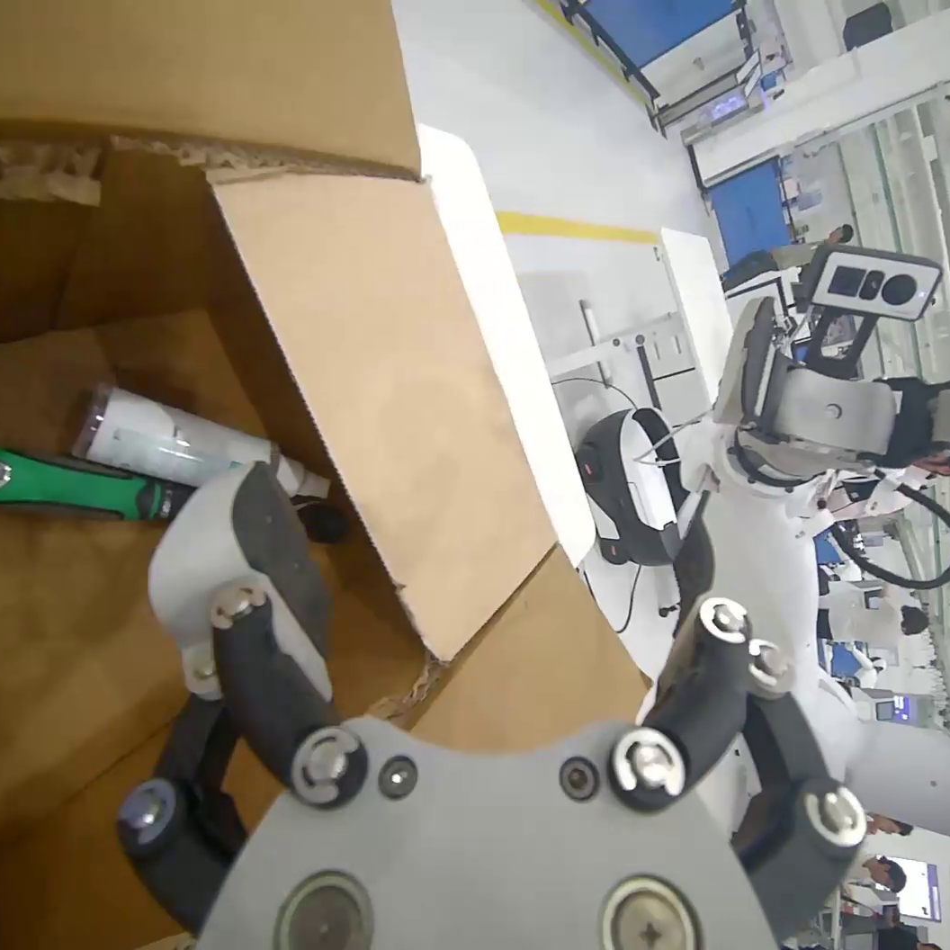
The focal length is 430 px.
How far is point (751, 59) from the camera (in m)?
4.18
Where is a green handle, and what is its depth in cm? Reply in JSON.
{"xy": [132, 493], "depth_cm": 21.5}
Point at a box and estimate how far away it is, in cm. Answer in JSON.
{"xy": [184, 202], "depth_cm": 16.3}
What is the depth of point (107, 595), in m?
0.22
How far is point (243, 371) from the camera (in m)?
0.28
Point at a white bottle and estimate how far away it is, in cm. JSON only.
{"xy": [137, 434], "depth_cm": 21.1}
